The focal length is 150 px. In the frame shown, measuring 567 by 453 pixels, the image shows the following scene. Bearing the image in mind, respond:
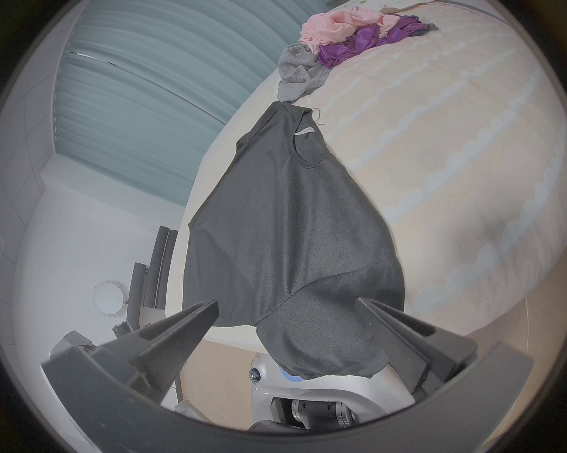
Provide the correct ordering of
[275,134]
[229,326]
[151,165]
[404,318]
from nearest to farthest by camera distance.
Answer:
[404,318] → [229,326] → [275,134] → [151,165]

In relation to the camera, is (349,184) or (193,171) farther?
(193,171)

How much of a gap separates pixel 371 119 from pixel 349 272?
0.638 ft

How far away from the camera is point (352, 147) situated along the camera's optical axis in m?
0.172

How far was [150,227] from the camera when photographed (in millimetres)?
1931

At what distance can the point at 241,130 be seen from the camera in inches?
22.88

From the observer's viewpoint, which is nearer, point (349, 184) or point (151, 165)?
point (349, 184)

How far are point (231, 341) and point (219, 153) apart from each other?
2.705 feet

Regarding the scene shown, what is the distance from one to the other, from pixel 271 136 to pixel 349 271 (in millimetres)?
323

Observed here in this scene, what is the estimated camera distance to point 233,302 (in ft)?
0.749

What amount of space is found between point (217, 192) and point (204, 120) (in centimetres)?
144.4

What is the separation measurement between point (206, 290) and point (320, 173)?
340 millimetres

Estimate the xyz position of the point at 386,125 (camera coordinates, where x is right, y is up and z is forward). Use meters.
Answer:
(0.126, 0.122, 0.143)

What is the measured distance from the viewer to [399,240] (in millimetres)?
110

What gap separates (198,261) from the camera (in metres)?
0.412

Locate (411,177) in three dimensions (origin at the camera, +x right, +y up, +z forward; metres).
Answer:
(0.120, 0.046, 0.113)

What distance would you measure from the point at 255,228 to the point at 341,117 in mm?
229

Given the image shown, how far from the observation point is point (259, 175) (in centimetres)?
29.7

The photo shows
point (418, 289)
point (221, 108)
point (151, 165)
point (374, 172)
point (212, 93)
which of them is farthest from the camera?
point (151, 165)

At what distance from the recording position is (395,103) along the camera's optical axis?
0.447 ft

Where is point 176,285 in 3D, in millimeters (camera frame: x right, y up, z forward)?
(-469, -261, 561)

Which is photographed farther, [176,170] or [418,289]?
[176,170]

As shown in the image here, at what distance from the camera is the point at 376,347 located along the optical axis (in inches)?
3.61
